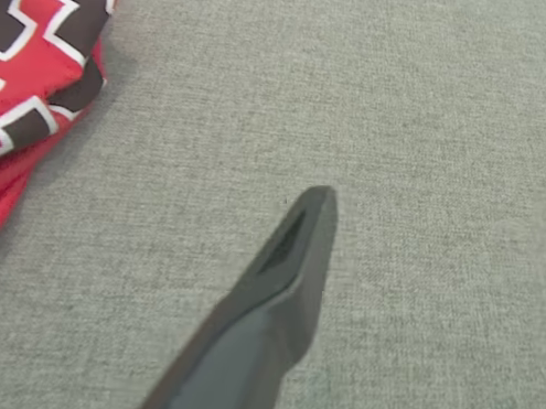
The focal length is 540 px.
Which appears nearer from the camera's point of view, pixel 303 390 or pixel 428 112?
pixel 303 390

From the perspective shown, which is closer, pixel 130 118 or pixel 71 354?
pixel 71 354

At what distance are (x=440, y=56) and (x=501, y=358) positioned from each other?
0.471 feet

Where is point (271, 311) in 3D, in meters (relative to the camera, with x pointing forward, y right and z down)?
(0.079, 0.000, 0.015)

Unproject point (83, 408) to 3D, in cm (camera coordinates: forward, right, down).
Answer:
(15.0, -4.5, 5.0)

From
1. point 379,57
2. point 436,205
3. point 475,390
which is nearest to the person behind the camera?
point 475,390

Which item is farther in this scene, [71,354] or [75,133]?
[75,133]

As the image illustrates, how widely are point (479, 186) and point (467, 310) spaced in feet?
0.166

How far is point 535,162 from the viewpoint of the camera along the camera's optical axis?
0.634ft

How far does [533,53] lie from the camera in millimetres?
241

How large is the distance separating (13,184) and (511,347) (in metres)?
0.155

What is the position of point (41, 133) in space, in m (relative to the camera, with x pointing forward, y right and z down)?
(0.180, -0.066, -0.021)

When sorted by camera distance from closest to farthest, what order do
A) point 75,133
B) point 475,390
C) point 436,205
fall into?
point 475,390
point 436,205
point 75,133

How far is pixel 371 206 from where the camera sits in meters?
0.182

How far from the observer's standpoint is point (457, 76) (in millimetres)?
226

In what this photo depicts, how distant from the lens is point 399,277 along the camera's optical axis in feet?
0.542

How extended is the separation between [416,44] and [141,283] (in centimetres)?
15.8

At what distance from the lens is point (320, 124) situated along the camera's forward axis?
0.206m

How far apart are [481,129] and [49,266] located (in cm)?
15.4

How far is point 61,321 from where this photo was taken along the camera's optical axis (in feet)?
0.535

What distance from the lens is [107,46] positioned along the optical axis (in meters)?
0.233

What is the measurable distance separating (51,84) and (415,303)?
12.7 cm

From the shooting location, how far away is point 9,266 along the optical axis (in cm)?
17.3
